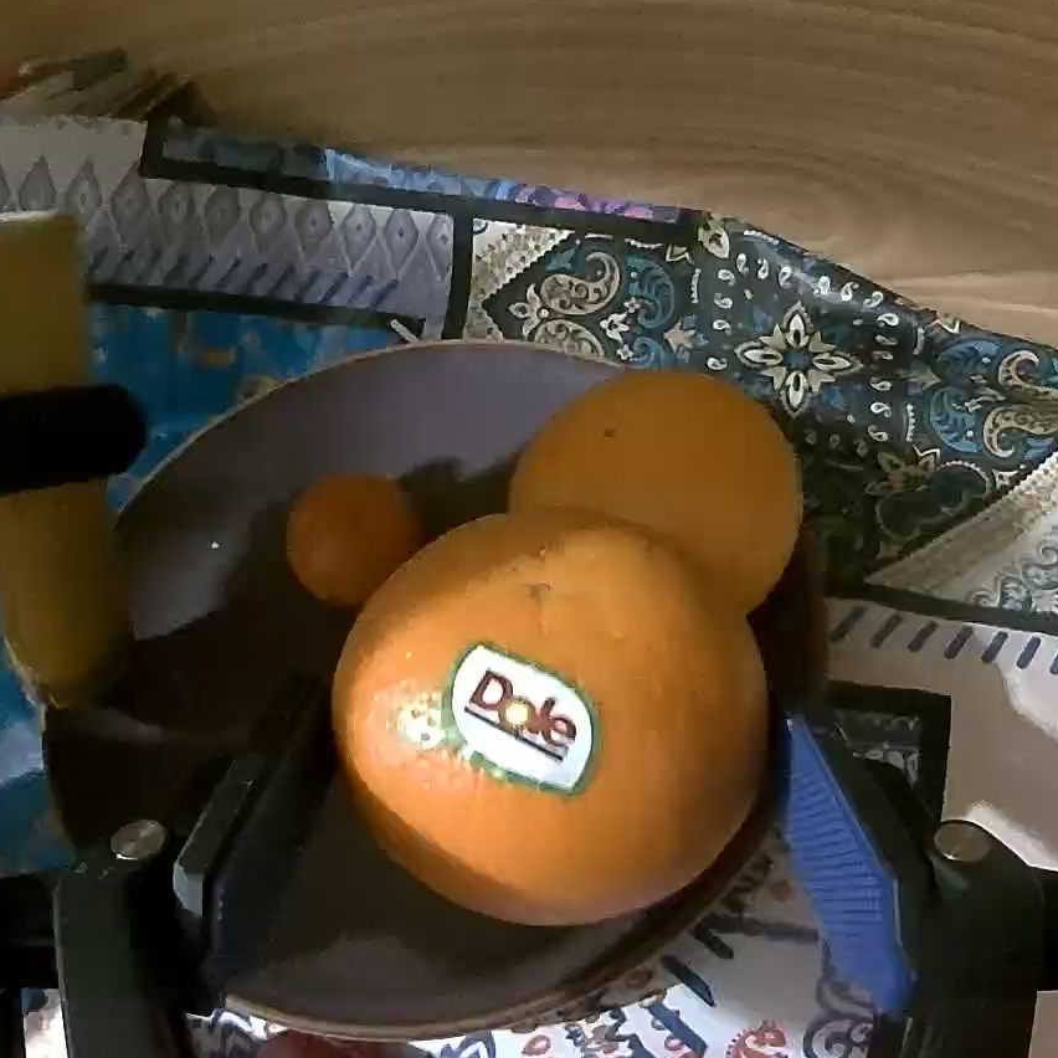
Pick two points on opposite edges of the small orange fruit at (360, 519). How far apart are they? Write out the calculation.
True span ~ 3.4 cm
Opposite edges: (299, 580), (397, 484)
Apparent span = sqrt((397 - 299)**2 + (580 - 484)**2) = 137 px
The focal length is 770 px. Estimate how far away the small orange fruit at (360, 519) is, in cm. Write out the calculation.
Depth = focal length * true span / apparent span = 770 * 3.4 / 137 = 19.1 cm
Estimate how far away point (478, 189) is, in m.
0.244
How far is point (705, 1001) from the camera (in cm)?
12.3
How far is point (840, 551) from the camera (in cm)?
19.7
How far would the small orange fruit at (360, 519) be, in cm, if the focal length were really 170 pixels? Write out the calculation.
Depth = focal length * true span / apparent span = 170 * 3.4 / 137 = 4.2 cm
